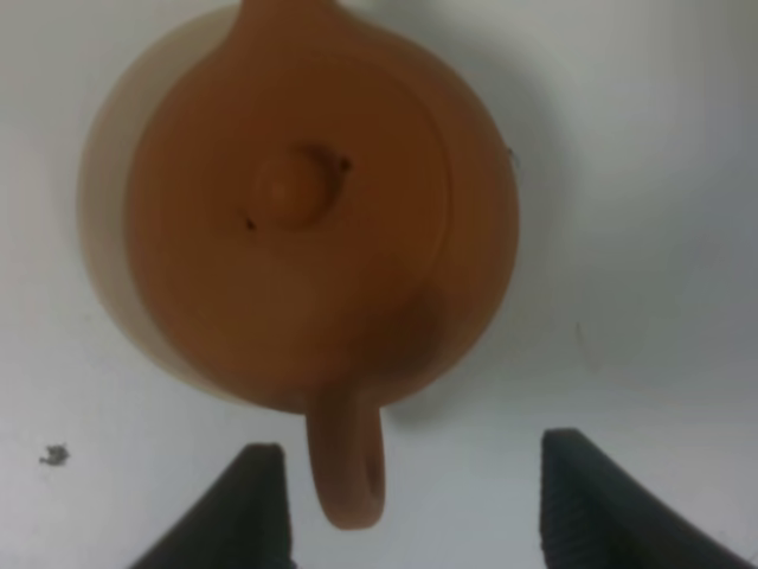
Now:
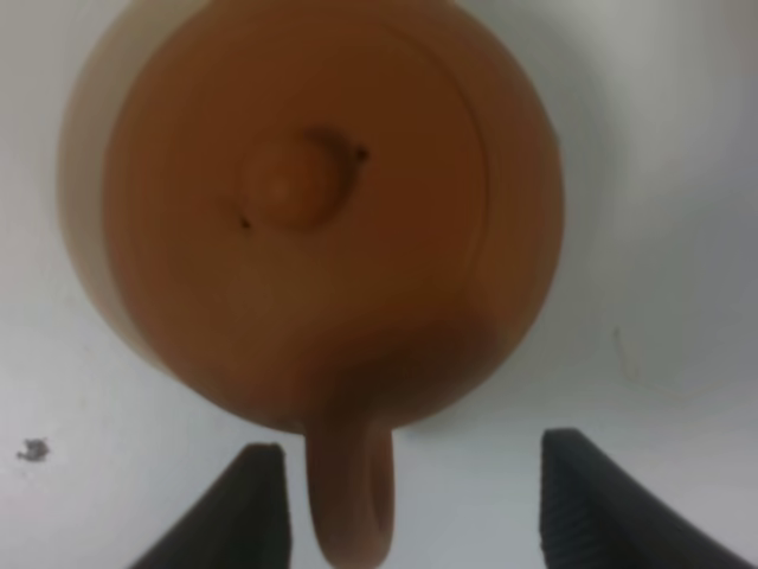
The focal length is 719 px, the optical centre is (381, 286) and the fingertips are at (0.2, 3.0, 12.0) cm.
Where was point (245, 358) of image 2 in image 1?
[251, 338]
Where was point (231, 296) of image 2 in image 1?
[239, 286]
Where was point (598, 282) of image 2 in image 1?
[558, 282]
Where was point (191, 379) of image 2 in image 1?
[202, 366]
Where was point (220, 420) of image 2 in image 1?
[224, 416]
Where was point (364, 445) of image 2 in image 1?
[356, 412]
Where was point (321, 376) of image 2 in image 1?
[319, 350]
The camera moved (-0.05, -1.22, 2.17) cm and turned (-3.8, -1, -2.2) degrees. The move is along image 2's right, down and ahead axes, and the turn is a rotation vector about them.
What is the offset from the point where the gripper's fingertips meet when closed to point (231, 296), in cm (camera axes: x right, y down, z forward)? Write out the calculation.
Same point in image 1: (239, 286)
Lens distortion: small
Corrected for the turn = (239, 286) rotated by (3.8, 1, 2.2) degrees = (253, 233)
Disparity in y = 233 − 296 = -63 px
Pixels from centre = 233 − 286 = -53 px
Depth = (focal length × move down − pixels from centre × move ahead) ÷ disparity = (719 × (-1.22) − (-53) × 2.17) ÷ (-63) = (-877.18 − (-115.01)) ÷ (-63) = -762.17 ÷ (-63) = 12.1 cm
Right of the camera = (x − centre x) × depth ÷ focal length = (231 − 381) × 12.1 ÷ 719 = -2.5 cm
Down from the camera = (y − centre y) × depth ÷ focal length = (296 − 286) × 12.1 ÷ 719 = 0.2 cm
Offset = (right, down, depth) − fingertips = (-2.5, 0.2, 12.1) − (0.2, 3.0, 12.0) = (-2.7, -2.8, 0.1) cm
If I closed now, would that point be between the fingertips? no
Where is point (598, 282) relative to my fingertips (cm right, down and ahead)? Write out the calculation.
Same point in image 1: (558, 282)
Lens distortion: small
Corrected for the turn = (558, 282) rotated by (3.8, 1, 2.2) degrees = (573, 241)
Disparity in y = 241 − 282 = -41 px
Pixels from centre = 241 − 286 = -45 px
Depth = (focal length × move down − pixels from centre × move ahead) ÷ disparity = (719 × (-1.22) − (-45) × 2.17) ÷ (-41) = (-877.18 − (-97.65)) ÷ (-41) = -779.53 ÷ (-41) = 19.0 cm
Right of the camera = (x − centre x) × depth ÷ focal length = (598 − 381) × 19.0 ÷ 719 = 5.7 cm
Down from the camera = (y − centre y) × depth ÷ focal length = (282 − 286) × 19.0 ÷ 719 = -0.1 cm
Offset = (right, down, depth) − fingertips = (5.7, -0.1, 19.0) − (0.2, 3.0, 12.0) = (5.5, -3.1, 7.0) cm
If I closed now, would that point be between the fingertips? no
